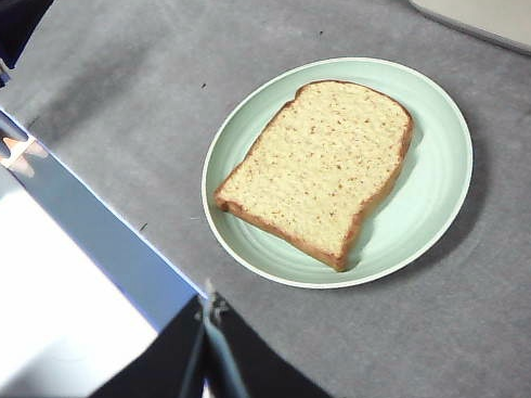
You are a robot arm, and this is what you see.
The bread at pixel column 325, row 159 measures 11 cm across.
